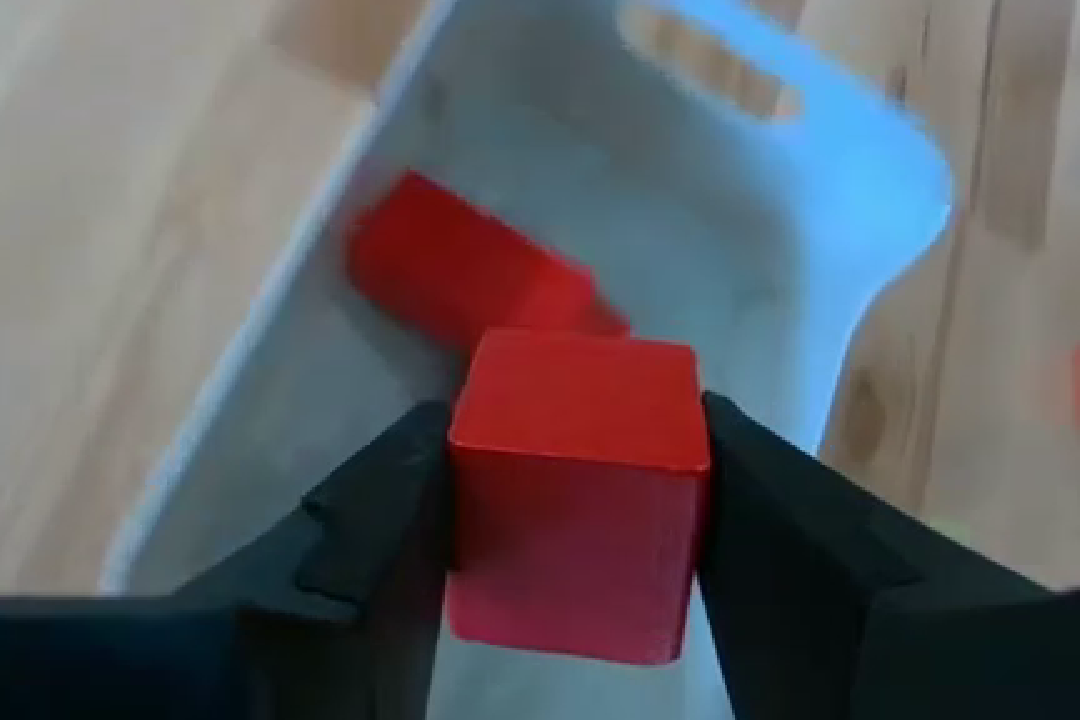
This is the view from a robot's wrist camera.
Is the red cube located at (581,453) small enough across to fit a 12mm opening? (yes/no) No.
how big is the red cube located at (581,453) lengthwise
(Unit: millimetres) Just the number. 39
